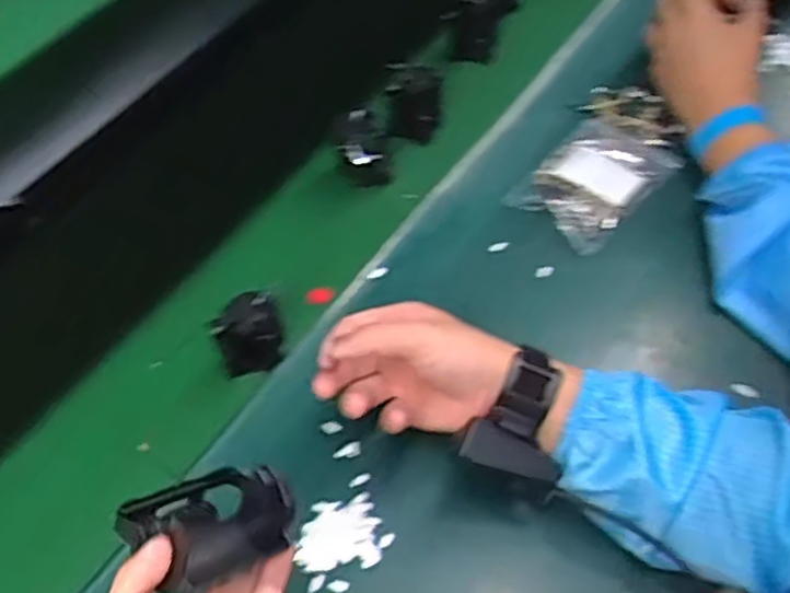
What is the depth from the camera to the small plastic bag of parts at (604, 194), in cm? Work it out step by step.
Opposite edges: (666, 142), (567, 241)
Actual size parallel to the image plane ≈ 12.7 cm
Size in the image = sqrt((666 - 567)^2 + (241 - 142)^2) = 140 px
Focal length ≈ 770 px
Depth = focal length * actual size / size in the image = 770 * 12.7 / 140 = 69.8 cm
